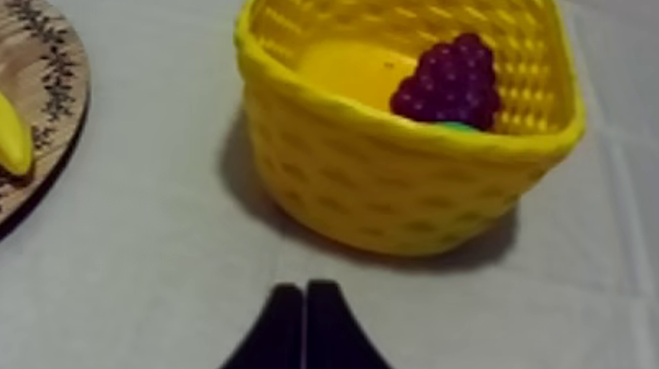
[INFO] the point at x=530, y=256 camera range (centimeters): 36.0
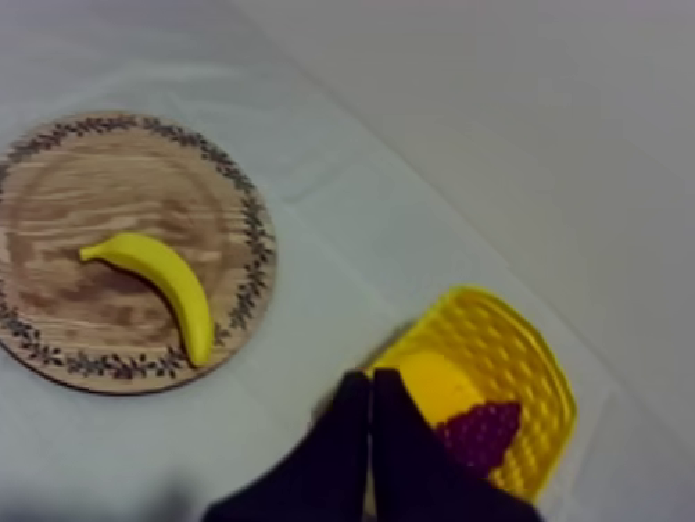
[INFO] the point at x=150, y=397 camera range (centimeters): 40.3
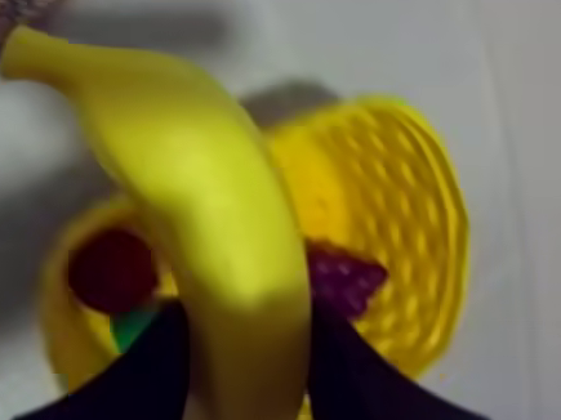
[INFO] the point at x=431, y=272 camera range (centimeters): 29.7
